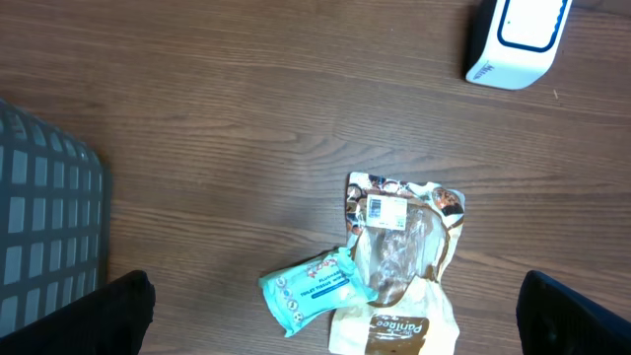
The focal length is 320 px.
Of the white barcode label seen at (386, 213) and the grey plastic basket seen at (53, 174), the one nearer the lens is the grey plastic basket.
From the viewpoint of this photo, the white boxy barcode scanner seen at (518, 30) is 38 cm away.
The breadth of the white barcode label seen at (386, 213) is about 5 cm.
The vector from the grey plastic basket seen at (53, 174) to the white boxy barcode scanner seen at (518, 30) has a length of 52 cm.
